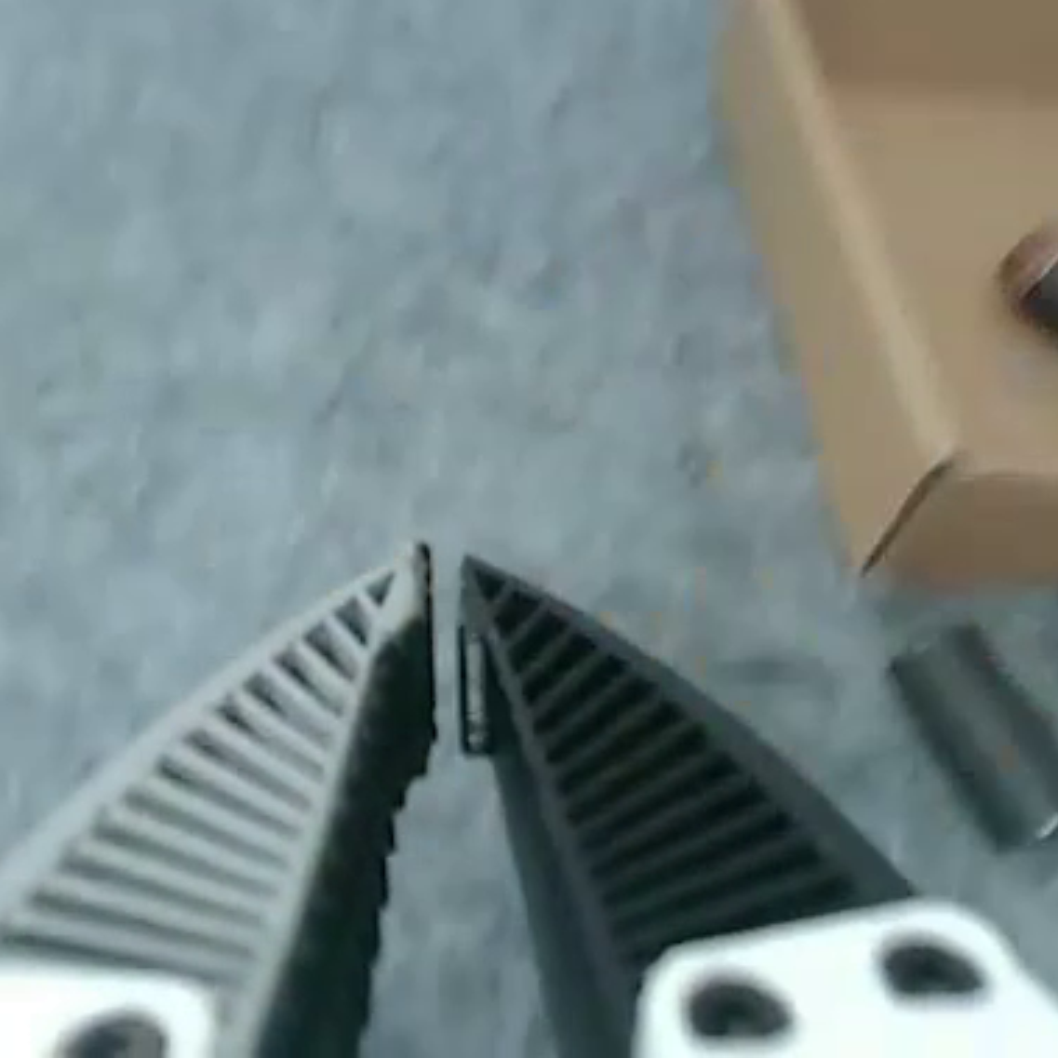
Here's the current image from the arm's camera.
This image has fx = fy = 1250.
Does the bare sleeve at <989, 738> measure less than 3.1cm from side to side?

yes

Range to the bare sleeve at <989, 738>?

19.7cm

